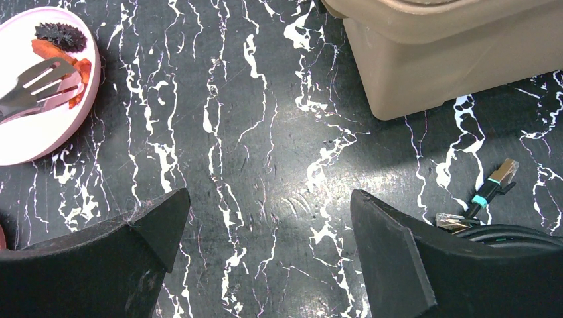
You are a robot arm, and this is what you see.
- how far do the fingers have to go forward to get to the food at [59, 33]
Tell me briefly.
- 0.257 metres or so.
- How far ahead of the fingertips is the pink plate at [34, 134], measured along the gripper's pointing direction? Tell me briefly.
- Around 0.166 metres to go.
- Where's the food at [59, 33] relative to the claw, left or right? Tell me briefly.
- Left for the food at [59, 33].
